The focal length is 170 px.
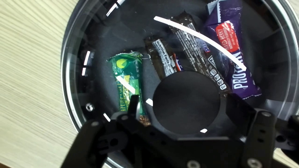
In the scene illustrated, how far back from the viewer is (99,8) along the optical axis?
0.198 metres

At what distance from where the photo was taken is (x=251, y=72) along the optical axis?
0.248 meters

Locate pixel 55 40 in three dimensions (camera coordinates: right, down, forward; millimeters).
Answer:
(-142, -61, 255)

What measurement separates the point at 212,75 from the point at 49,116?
0.273 metres

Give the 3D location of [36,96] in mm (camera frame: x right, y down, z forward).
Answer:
(-190, 24, 281)

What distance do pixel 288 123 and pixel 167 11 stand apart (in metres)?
0.188

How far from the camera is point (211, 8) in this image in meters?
0.206

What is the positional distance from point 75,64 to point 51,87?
0.101 metres

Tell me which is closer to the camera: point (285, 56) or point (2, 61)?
point (285, 56)

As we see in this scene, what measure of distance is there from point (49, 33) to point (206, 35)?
0.737 feet

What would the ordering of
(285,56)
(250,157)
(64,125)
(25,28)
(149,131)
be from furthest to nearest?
(64,125) → (25,28) → (285,56) → (149,131) → (250,157)

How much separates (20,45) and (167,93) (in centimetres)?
24.8

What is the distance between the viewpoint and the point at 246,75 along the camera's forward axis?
8.61 inches

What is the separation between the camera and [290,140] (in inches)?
4.15

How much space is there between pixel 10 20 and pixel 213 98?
296 mm

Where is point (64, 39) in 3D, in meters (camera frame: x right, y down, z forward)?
(-0.097, -0.049, 0.191)

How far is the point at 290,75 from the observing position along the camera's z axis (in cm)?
20.3

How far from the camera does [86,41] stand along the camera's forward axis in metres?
0.222

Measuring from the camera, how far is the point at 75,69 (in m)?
0.210

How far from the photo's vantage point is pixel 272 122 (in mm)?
100

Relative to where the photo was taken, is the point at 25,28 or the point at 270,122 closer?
the point at 270,122

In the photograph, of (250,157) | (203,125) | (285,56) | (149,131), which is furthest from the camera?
(285,56)

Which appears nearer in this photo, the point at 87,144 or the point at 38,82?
the point at 87,144
